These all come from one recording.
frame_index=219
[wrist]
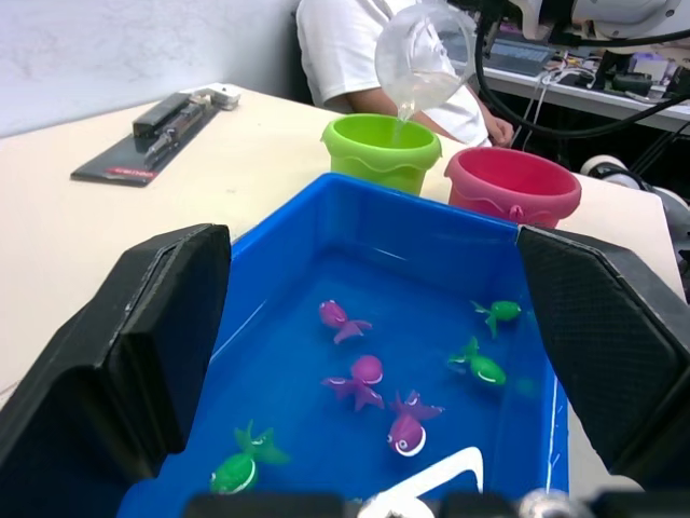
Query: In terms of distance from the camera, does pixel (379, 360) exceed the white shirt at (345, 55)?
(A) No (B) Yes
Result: A
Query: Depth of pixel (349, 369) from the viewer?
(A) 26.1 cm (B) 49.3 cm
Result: A
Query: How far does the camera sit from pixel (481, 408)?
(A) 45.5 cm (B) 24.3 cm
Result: B
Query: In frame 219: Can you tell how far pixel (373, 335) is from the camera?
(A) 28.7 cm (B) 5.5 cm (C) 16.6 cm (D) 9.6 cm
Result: A
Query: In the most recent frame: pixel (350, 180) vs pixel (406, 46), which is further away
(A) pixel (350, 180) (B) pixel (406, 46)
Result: B
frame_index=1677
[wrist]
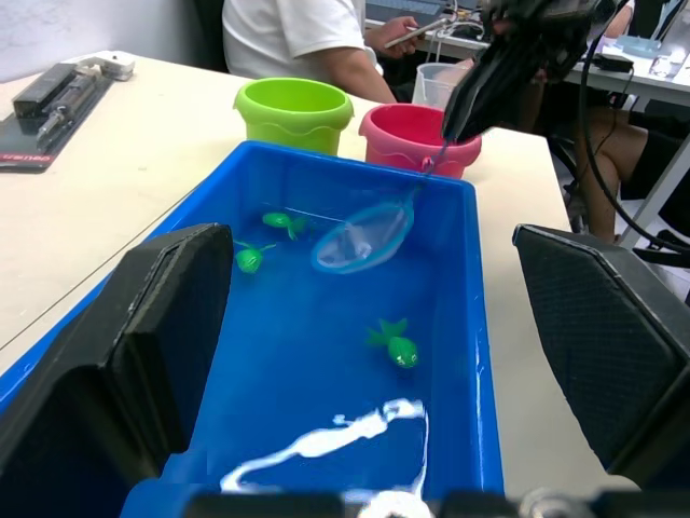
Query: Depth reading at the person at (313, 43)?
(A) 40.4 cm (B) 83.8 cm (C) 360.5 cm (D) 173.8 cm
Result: B
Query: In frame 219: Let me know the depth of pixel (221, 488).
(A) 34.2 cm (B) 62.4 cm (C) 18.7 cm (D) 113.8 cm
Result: C
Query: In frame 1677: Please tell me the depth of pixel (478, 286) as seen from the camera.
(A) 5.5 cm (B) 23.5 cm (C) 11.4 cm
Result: B
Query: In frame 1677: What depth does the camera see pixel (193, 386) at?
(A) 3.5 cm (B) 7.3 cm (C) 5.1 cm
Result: B
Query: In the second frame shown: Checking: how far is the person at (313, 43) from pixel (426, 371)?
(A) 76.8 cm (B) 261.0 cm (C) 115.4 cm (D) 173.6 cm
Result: A
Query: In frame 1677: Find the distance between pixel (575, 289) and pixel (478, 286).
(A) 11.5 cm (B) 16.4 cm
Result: B
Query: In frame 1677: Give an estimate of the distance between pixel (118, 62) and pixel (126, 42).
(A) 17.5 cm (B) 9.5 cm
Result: A
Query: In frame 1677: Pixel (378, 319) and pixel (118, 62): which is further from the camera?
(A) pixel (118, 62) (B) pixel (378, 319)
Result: A
